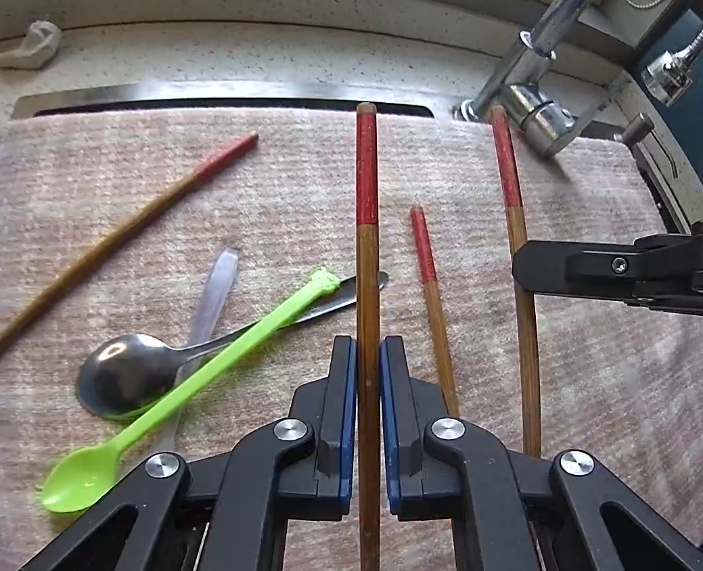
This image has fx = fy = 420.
From the lens, the chopstick at column 366, row 223 is about 12.8 centimeters away.
The spot at column 508, row 345 is at a depth of 21.9 centimeters.
The 3D distance between the spot at column 488, row 477 and the chopstick at column 366, row 223 comes to 8.4 centimeters.
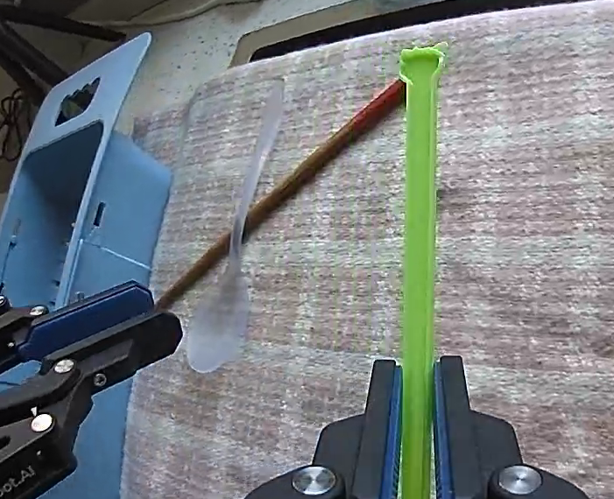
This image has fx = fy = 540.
From the lens, the green plastic spoon at column 419, row 196 is about 13.4 centimeters away.
The spot at column 562, row 268 is at a depth of 17.4 centimeters.
The 3D distance between the spot at column 571, row 401 and the green plastic spoon at column 419, row 196 comes to 9.0 centimeters.
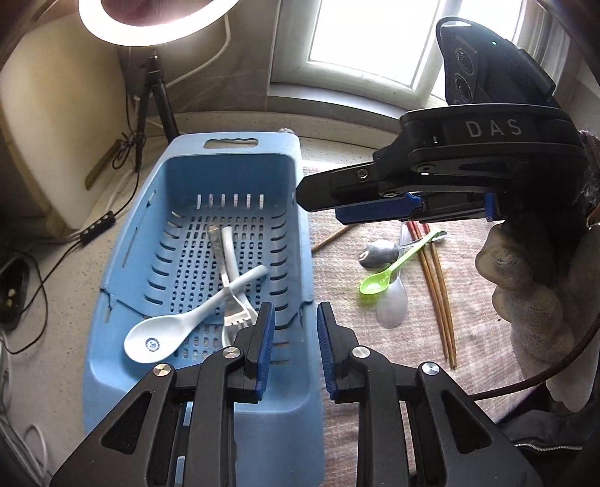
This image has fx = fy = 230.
From the lens, the metal fork at column 236, row 311 is about 20.7 centimeters away.
The pink cloth at column 480, row 299 is at a depth of 24.2 centimeters.
The 3D distance between the pink cloth at column 480, row 299 and the tripod at column 165, row 111 comes to 53.3 centimeters.
